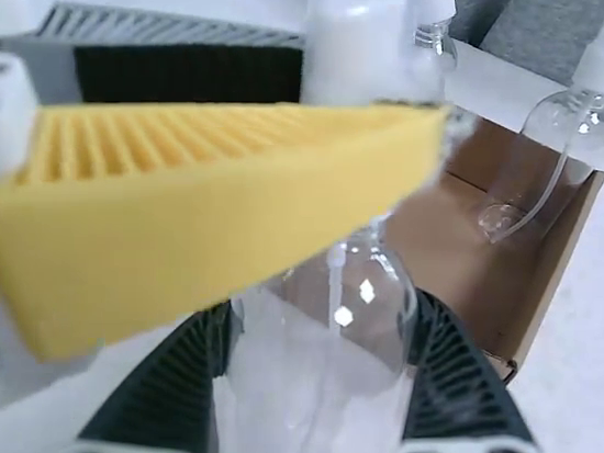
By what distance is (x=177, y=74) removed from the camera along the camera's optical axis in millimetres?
96

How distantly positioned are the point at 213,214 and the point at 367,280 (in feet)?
0.185

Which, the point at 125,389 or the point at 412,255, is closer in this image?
the point at 125,389

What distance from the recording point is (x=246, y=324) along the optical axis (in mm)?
120

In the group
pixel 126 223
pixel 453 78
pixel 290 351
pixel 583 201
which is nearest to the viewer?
pixel 126 223

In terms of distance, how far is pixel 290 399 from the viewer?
124mm

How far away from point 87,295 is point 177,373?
44 millimetres

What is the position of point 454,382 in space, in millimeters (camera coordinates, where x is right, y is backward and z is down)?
(29, -93, 30)

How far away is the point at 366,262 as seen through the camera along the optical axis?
0.114 metres

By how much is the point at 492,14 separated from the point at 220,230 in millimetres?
488

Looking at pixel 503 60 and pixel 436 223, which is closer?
pixel 436 223

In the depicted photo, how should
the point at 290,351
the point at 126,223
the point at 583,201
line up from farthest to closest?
the point at 583,201 > the point at 290,351 > the point at 126,223

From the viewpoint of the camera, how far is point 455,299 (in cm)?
29.5

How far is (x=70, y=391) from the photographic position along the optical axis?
23.3 cm

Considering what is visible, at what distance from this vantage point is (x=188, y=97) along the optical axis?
98 mm

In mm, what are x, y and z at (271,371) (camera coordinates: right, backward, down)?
(-7, -121, 36)

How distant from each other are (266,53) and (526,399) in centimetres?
24.0

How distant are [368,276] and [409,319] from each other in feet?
0.049

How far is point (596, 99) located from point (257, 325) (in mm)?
220

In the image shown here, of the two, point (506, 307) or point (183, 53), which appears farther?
point (506, 307)

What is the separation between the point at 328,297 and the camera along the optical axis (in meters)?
0.112

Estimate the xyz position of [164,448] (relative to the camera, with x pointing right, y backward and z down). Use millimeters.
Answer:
(-22, -81, 36)

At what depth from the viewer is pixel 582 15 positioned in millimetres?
410
